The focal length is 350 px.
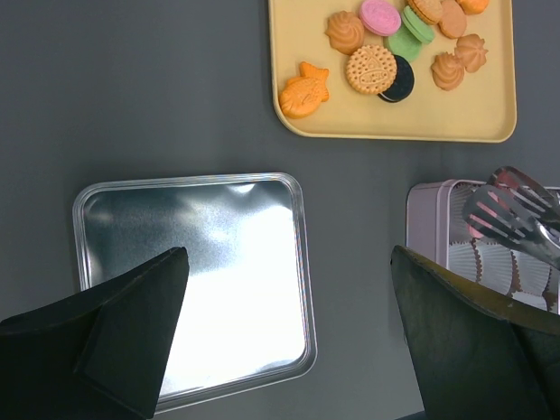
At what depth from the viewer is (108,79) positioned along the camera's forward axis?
0.280m

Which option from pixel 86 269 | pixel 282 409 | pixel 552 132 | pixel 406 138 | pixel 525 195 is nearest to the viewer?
pixel 86 269

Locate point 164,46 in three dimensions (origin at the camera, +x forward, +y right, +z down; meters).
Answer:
(0.294, -0.096, -0.137)

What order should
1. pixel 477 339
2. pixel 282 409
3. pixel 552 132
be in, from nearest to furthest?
pixel 477 339
pixel 282 409
pixel 552 132

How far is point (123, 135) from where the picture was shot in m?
0.283

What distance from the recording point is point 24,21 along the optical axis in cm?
26.2

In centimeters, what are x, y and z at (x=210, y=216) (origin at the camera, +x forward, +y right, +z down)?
(30.4, -6.0, 0.5)

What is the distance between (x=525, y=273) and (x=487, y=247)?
0.065 metres

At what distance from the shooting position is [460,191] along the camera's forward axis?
1.159 ft

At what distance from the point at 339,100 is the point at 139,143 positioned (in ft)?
0.623

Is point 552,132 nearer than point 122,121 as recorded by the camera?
No

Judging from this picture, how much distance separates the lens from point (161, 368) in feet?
0.393

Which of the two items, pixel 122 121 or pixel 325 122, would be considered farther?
pixel 325 122

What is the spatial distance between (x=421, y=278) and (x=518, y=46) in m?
0.470

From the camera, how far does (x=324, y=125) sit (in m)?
0.341

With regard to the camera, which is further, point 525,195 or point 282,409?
point 282,409

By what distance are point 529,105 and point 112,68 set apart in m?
0.481

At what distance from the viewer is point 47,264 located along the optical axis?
264 millimetres

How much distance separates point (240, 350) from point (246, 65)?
0.834 ft

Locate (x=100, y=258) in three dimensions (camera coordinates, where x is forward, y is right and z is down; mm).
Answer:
(275, -139, 38)

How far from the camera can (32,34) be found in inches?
10.36

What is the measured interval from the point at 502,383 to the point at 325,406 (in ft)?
1.031

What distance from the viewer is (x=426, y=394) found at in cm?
11.0
